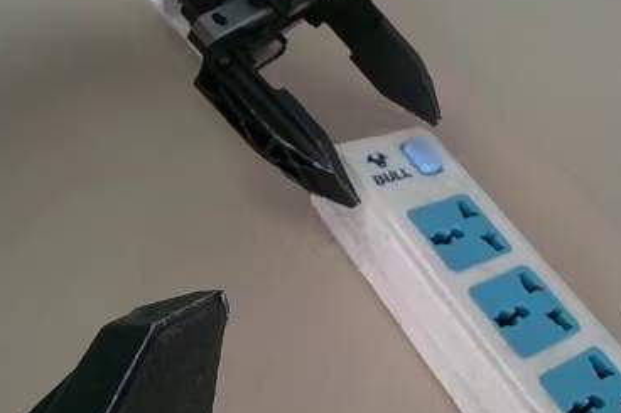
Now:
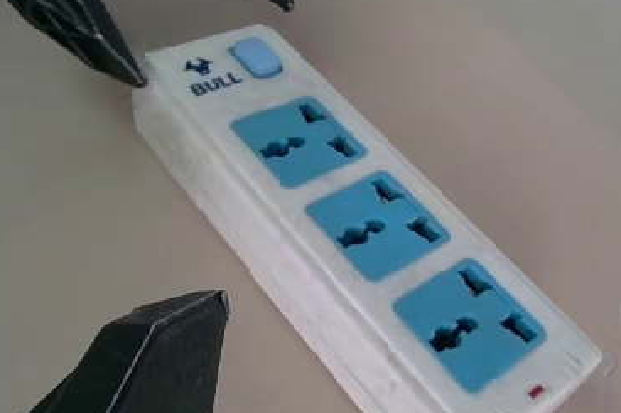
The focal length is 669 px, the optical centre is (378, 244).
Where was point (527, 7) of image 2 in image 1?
[611, 124]
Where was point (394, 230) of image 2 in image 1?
[536, 317]
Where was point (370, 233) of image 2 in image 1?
[518, 317]
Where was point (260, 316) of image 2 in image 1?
[415, 377]
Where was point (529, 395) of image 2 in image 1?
out of view
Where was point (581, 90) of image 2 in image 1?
out of view
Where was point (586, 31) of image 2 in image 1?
out of view
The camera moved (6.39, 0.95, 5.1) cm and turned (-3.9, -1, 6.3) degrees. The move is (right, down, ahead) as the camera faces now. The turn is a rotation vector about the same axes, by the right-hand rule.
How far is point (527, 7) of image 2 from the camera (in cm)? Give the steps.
Match in image 1: (611, 124)
Lens distortion: small
Corrected for the turn = (611, 124) rotated by (3.9, 1, -6.3) degrees = (611, 49)
Parallax in x = 611 − 527 = 84 px
Pixels from centre = 611 − 378 = 233 px
Depth = (focal length × move right − pixels from centre × move ahead) ÷ parallax = (669 × 6.39 − 233 × 5.1) ÷ 84 = (4274.91 − 1188.3) ÷ 84 = 3086.61 ÷ 84 = 36.7 cm
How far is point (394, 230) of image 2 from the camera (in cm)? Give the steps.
Match in image 1: (536, 317)
Lens distortion: small
Corrected for the turn = (536, 317) rotated by (3.9, 1, -6.3) degrees = (552, 253)
Parallax in x = 552 − 394 = 158 px
Pixels from centre = 552 − 378 = 174 px
Depth = (focal length × move right − pixels from centre × move ahead) ÷ parallax = (669 × 6.39 − 174 × 5.1) ÷ 158 = (4274.91 − 887.4) ÷ 158 = 3387.51 ÷ 158 = 21.4 cm
